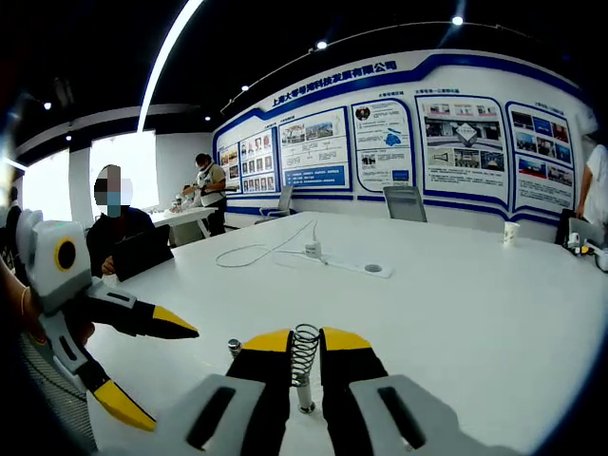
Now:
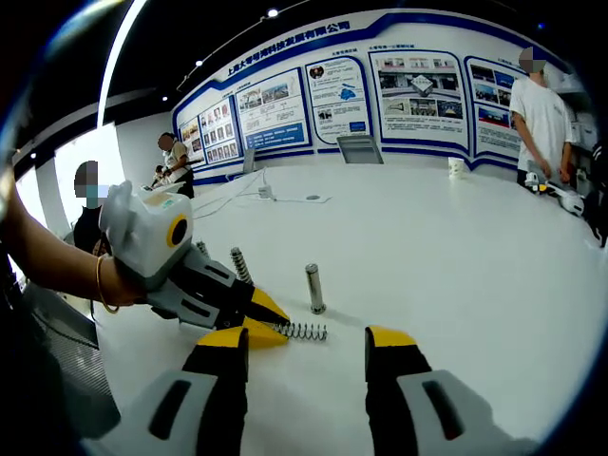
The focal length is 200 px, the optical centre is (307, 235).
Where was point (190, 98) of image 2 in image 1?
[233, 123]
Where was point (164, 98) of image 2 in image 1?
[207, 118]
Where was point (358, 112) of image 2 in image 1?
[402, 160]
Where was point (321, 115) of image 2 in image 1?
[365, 160]
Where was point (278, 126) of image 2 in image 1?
[319, 166]
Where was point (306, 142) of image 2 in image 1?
[346, 186]
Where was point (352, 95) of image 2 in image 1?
[398, 141]
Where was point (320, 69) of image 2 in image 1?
[366, 111]
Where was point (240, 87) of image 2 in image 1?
[284, 120]
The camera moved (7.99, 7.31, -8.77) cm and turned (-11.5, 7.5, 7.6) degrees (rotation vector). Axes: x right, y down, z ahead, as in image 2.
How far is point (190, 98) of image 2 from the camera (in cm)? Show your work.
In image 1: (233, 123)
Lens distortion: too large to triangulate
Estimated depth: about 283.3 cm
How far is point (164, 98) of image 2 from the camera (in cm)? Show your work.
In image 1: (207, 118)
Lens distortion: too large to triangulate
Estimated depth: about 264.8 cm
